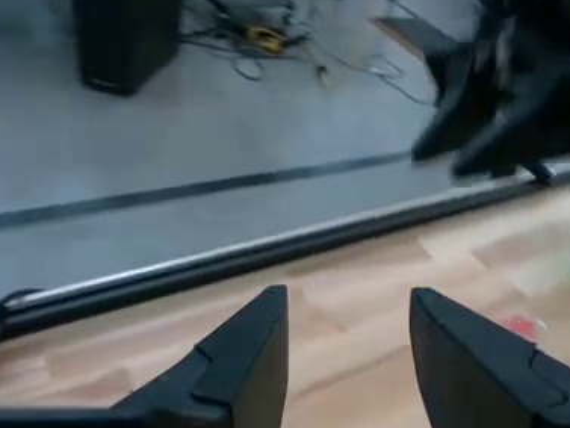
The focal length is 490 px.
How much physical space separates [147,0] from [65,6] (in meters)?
1.098

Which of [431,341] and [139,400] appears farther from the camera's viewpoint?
[431,341]

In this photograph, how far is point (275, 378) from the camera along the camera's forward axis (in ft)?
0.273

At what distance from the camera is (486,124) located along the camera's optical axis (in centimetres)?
31.3

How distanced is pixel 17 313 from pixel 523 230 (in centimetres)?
57.8

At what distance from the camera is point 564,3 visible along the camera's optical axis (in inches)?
10.35

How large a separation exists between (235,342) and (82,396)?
35.4 centimetres

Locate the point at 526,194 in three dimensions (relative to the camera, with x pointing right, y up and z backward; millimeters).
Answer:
(350, 28, -692)

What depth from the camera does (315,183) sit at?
209.0 cm

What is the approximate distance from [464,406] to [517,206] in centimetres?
66.2

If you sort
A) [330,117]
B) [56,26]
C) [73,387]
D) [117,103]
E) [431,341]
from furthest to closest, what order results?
[56,26] → [330,117] → [117,103] → [73,387] → [431,341]

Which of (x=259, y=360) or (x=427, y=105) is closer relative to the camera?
(x=259, y=360)

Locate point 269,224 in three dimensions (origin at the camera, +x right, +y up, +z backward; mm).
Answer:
(-54, -41, -1834)

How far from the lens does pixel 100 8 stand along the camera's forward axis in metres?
2.099

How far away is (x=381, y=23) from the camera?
3761 mm

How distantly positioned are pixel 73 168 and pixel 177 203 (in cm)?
43.3

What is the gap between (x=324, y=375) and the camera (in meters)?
0.421

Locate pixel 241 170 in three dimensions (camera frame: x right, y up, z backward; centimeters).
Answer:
(-18.1, 18.3, -207.4)

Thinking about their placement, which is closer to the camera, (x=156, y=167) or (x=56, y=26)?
(x=156, y=167)

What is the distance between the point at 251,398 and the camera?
0.214 feet

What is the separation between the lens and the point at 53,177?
1853 millimetres

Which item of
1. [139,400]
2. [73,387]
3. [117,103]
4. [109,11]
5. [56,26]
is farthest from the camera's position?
[56,26]

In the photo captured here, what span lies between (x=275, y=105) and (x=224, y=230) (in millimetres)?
1013
